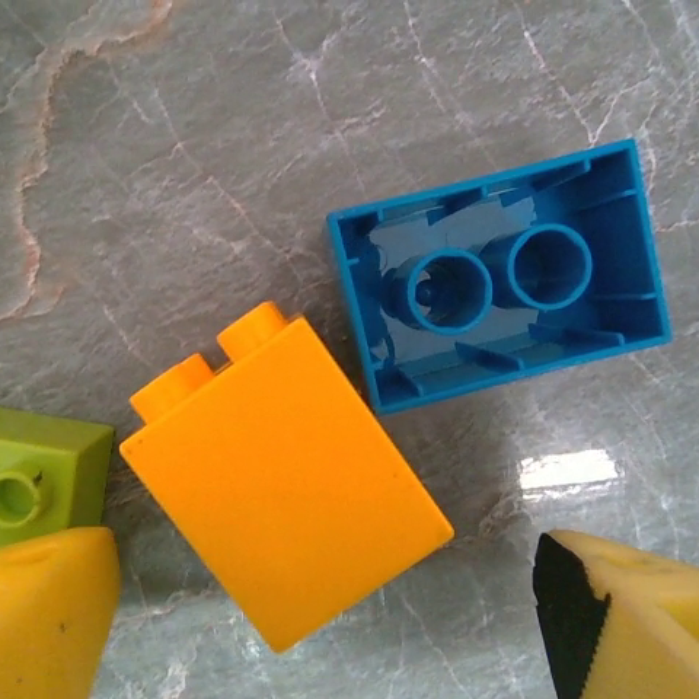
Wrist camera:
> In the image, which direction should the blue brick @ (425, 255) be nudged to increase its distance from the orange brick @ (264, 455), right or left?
Right.
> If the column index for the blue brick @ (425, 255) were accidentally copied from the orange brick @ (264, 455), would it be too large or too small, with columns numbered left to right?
Too small.
